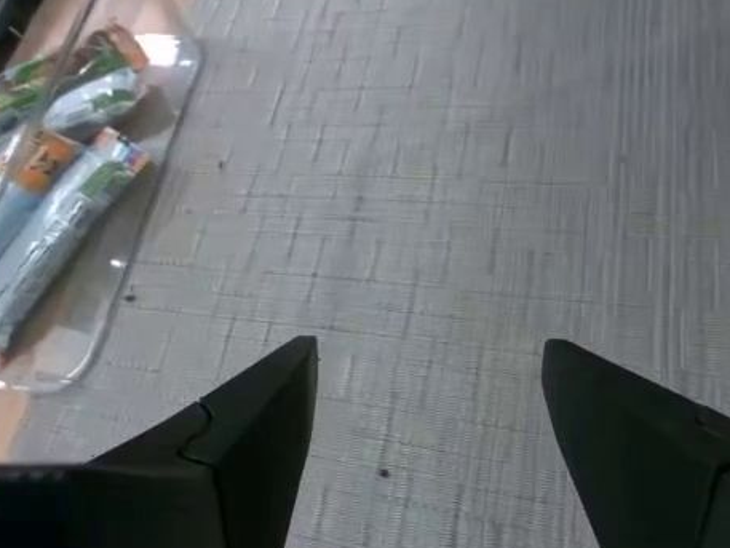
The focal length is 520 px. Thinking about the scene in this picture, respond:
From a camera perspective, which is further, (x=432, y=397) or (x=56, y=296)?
(x=56, y=296)

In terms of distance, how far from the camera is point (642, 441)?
0.070 m

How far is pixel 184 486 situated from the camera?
0.173 feet

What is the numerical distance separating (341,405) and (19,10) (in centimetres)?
39.1

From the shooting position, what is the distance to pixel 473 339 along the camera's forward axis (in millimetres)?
216

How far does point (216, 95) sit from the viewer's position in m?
0.313

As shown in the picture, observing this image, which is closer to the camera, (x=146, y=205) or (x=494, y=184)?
(x=494, y=184)

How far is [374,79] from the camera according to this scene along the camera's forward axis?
0.283 meters

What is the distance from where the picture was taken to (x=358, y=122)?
27.5 centimetres

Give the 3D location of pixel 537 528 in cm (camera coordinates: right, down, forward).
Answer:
(6.3, 9.3, 18.5)

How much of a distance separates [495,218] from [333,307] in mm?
85

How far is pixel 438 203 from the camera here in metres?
0.244

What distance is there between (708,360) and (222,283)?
216 millimetres

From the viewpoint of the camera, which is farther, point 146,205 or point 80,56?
point 80,56

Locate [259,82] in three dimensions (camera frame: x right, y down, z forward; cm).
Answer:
(-6.1, -11.2, 30.6)

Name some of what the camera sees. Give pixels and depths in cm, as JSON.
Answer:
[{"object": "mat", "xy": [518, 174], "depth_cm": 23.8}]

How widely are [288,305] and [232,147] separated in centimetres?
10.5

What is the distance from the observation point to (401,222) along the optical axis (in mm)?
246
